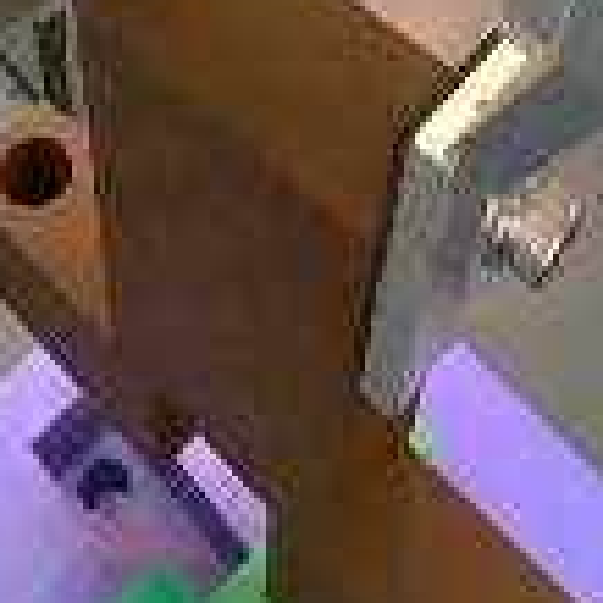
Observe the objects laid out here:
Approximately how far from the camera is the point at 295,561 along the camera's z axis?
0.611 feet

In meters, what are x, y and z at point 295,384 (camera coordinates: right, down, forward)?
(-0.001, 0.011, 0.153)

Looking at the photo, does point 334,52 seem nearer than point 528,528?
Yes

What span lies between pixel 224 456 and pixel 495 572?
0.194ft

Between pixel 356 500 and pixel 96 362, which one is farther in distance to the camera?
pixel 96 362

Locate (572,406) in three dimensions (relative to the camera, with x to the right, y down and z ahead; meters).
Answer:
(0.111, 0.033, 0.373)

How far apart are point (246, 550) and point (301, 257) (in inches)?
6.11

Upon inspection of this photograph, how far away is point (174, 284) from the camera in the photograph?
0.545 feet

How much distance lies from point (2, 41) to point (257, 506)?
27.0 centimetres

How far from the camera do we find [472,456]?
0.968ft

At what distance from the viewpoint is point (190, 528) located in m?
0.295

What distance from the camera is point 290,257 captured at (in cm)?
13.6

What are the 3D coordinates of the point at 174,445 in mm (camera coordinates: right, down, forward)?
(-33, 28, 220)

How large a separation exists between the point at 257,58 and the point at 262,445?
60 millimetres

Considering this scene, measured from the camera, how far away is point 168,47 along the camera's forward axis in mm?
140

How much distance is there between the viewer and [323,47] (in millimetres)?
142

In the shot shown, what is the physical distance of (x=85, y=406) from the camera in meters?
0.298

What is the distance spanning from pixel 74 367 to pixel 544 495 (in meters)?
0.156

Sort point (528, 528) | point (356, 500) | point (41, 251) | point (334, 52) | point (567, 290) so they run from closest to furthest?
point (334, 52), point (356, 500), point (41, 251), point (528, 528), point (567, 290)

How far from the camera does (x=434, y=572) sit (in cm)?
18.2

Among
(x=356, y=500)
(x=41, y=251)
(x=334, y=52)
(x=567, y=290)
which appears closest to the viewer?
(x=334, y=52)

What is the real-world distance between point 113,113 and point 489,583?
0.104 m
